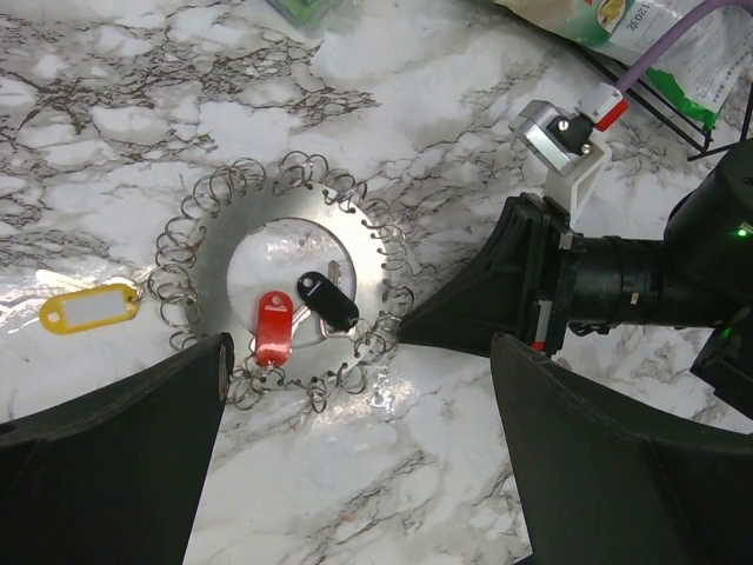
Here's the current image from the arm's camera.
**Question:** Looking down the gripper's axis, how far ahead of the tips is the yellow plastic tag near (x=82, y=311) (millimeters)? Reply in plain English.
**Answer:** The yellow plastic tag near (x=82, y=311) lies ahead of the gripper tips, along the gripper axis, by 73 mm.

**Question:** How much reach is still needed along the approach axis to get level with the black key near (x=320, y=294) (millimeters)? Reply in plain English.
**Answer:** The forward distance from the fingertips along the approach axis to the black key near (x=320, y=294) is 113 mm.

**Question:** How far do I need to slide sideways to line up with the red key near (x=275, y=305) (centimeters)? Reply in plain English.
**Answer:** In the left-right direction, the red key near (x=275, y=305) is displaced from the claw by 6.0 cm left.

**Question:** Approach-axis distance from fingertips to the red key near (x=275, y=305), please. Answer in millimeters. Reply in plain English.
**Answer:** The forward distance from the fingertips along the approach axis to the red key near (x=275, y=305) is 101 mm.

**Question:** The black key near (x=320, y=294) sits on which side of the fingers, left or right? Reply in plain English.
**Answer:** Measured against the claw, the black key near (x=320, y=294) lies left.

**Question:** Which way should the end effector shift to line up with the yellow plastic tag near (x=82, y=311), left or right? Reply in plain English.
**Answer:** To reach the yellow plastic tag near (x=82, y=311), the hand has to go left.

